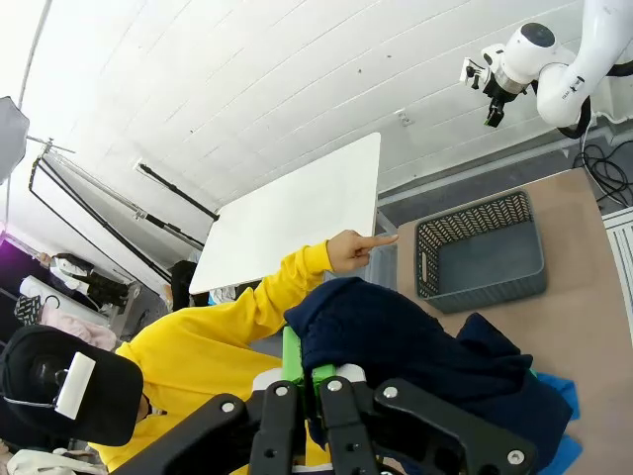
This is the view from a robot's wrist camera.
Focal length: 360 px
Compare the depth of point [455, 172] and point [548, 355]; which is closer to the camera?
point [548, 355]
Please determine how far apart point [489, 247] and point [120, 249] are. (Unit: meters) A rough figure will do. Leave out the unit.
4.0
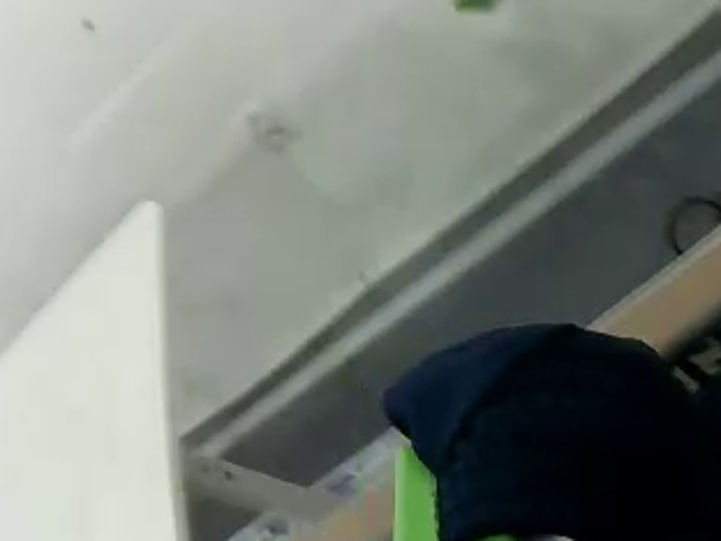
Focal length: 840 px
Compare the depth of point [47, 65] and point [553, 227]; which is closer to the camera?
point [47, 65]
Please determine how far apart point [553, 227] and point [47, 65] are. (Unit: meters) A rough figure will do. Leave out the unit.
1.0
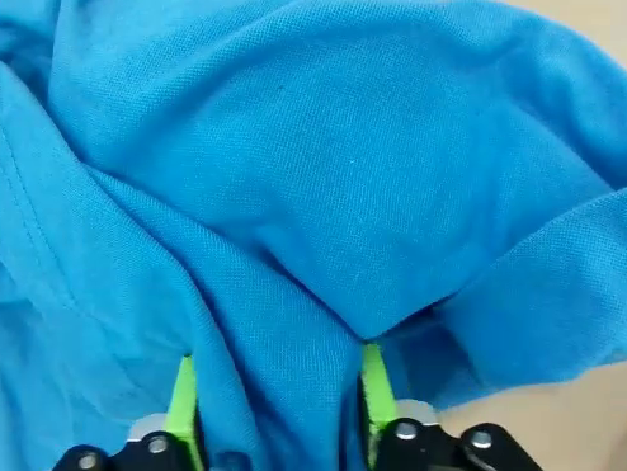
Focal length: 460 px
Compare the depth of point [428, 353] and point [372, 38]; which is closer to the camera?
point [372, 38]
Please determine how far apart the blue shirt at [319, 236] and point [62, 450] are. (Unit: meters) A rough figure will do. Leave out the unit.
0.2
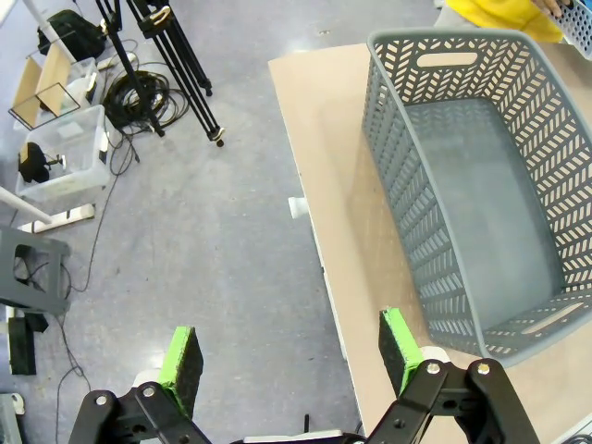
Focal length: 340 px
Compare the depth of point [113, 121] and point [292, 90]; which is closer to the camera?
point [292, 90]
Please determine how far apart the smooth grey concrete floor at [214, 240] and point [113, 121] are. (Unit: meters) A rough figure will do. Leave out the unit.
0.8
